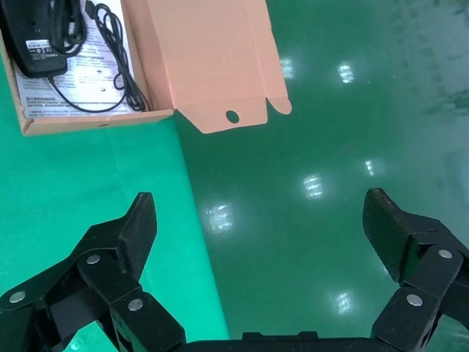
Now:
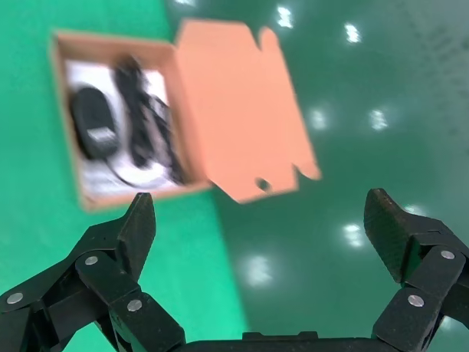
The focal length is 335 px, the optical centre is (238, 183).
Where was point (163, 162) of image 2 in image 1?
[116, 83]
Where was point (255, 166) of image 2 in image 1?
[226, 98]
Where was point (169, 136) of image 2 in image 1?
[128, 57]
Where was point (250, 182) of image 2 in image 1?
[220, 115]
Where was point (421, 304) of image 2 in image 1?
on the gripper
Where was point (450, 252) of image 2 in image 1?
on the gripper
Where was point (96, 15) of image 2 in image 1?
out of view
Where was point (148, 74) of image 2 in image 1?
out of view
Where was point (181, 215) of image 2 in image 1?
[140, 148]
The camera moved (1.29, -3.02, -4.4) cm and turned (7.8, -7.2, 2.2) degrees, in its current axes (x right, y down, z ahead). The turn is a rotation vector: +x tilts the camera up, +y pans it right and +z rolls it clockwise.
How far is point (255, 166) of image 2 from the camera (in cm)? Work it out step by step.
Same point in image 1: (226, 98)
Lens distortion: small
Without the rotation = (226, 98) rotated by (-7.8, 7.2, -2.2) degrees = (266, 145)
Shift in y = 145 - 166 = -21 px
Pixels from centre = 145 - 183 = -38 px
Depth = (focal length · move down - pixels from centre · move ahead) / shift = (335 · (-3.02) - (-38) · (-4.4)) / (-21) = (-1011.7 - 167.2) / (-21) = -1178.9 / (-21) = 56.1 cm
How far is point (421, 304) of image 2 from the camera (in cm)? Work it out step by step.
Same point in image 1: it moves with the camera, so can't triangulate
Depth by eye ≈ 8.0 cm
